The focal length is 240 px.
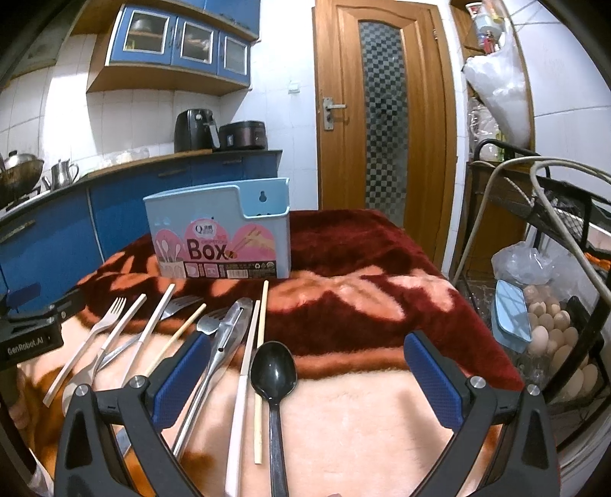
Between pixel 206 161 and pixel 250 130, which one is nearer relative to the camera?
pixel 206 161

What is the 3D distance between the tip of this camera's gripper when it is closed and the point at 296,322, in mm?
71

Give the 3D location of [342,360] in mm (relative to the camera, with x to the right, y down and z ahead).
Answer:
(26, 68, 157)

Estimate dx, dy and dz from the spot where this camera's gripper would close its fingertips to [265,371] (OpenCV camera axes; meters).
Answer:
(-0.027, 0.030, 0.007)

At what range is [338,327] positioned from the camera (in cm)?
19.0

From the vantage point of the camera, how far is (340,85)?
92.7 centimetres

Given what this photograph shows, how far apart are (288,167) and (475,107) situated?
1.236 meters

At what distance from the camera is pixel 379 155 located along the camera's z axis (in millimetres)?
1114

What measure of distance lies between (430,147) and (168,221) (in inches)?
53.09

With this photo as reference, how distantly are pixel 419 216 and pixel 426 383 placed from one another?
4.485 ft

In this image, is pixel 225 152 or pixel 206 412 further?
pixel 225 152

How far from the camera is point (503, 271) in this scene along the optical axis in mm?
343

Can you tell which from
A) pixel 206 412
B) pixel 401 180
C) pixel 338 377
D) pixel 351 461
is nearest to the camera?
pixel 351 461

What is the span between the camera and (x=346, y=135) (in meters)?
1.054

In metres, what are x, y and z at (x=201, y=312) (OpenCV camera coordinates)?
(-0.102, 0.046, 0.211)

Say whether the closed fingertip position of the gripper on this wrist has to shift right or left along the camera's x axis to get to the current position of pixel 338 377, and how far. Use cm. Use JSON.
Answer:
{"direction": "right", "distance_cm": 2.0}

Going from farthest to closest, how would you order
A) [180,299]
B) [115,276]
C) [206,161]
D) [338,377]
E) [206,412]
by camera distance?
[206,161] → [115,276] → [180,299] → [338,377] → [206,412]

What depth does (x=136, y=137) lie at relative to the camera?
92.0 cm

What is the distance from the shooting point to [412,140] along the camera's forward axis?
1.063m

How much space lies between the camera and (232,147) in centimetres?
127.2

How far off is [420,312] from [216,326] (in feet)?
0.602

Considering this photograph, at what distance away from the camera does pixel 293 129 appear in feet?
4.480

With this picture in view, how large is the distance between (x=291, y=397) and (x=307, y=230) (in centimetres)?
32.9

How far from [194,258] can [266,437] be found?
226 millimetres

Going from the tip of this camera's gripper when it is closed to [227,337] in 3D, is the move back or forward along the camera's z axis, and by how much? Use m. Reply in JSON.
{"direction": "forward", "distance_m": 0.042}

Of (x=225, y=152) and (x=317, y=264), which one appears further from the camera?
(x=225, y=152)

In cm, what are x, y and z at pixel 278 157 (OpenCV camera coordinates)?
(-19.4, -74.6, 148.7)
